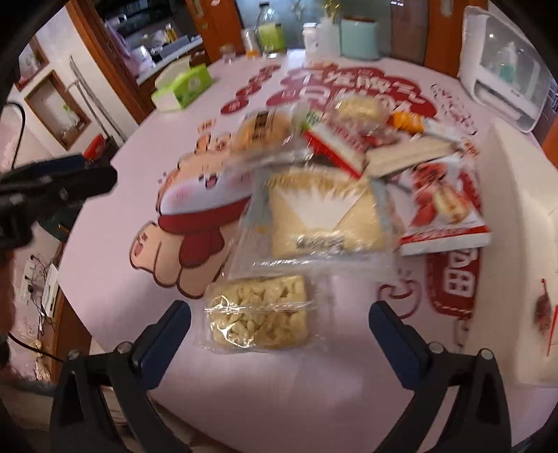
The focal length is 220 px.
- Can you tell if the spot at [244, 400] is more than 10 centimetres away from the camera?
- yep
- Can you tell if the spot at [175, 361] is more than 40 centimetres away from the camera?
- nope
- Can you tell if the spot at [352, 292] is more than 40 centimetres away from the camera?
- nope
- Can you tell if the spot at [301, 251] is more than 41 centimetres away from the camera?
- nope
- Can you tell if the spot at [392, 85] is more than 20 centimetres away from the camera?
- yep
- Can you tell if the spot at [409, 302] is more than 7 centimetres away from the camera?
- yep
